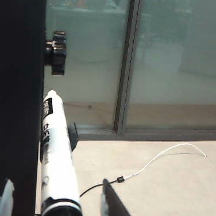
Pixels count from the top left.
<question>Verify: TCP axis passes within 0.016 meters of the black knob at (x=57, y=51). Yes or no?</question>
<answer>No.</answer>
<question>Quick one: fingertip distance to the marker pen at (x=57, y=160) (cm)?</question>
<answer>~2.1 centimeters.</answer>
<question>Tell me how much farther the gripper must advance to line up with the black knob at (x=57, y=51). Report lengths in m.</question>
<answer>~0.049 meters.</answer>
